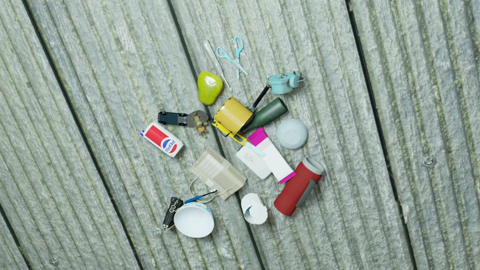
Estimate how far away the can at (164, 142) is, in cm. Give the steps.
Edges: (147, 127), (178, 151)
True size across the view ≈ 14.0 cm
Size in the image = √((178 - 147)² + (151 - 127)²) = 39 px
Focal length ≈ 340 px
Distance from the camera = focal length · true size / size in the image = 340 · 14.0 / 39 = 122.1 cm
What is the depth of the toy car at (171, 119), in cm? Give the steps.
Edges: (157, 117), (187, 120)
True size across the view ≈ 10.1 cm
Size in the image = √((187 - 157)² + (120 - 117)²) = 30 px
Distance from the camera = focal length · true size / size in the image = 340 · 10.1 / 30 = 114.5 cm
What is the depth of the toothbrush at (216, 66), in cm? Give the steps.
Edges: (205, 40), (230, 91)
True size across the view ≈ 18.9 cm
Size in the image = √((230 - 205)² + (91 - 40)²) = 57 px
Distance from the camera = focal length · true size / size in the image = 340 · 18.9 / 57 = 112.7 cm
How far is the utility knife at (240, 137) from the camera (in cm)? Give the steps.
Edges: (211, 122), (265, 155)
True size across the view ≈ 21.5 cm
Size in the image = √((265 - 211)² + (155 - 122)²) = 63 px
Distance from the camera = focal length · true size / size in the image = 340 · 21.5 / 63 = 116.0 cm
